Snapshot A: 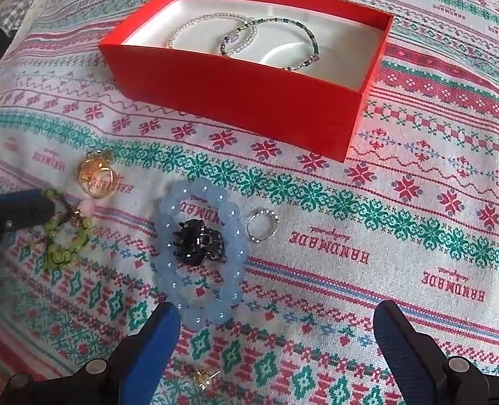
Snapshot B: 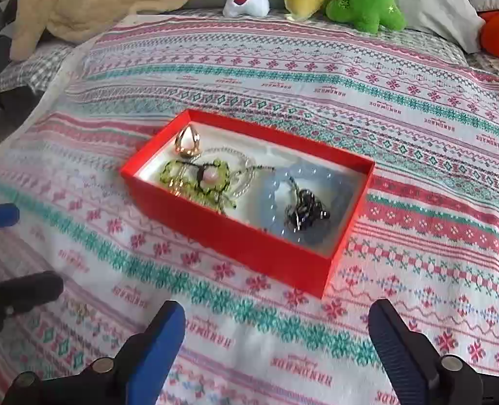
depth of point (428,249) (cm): 21
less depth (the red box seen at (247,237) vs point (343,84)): red box seen at (247,237)
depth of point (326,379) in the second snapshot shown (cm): 16
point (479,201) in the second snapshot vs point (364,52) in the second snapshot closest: point (479,201) in the second snapshot
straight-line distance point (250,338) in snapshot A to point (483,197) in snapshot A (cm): 16
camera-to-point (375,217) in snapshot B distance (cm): 24
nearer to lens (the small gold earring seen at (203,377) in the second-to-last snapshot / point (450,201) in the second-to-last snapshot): small gold earring seen at (203,377) in the second-to-last snapshot
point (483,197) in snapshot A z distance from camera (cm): 14
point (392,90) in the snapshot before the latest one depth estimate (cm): 19
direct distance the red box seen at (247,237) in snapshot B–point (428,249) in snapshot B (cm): 15
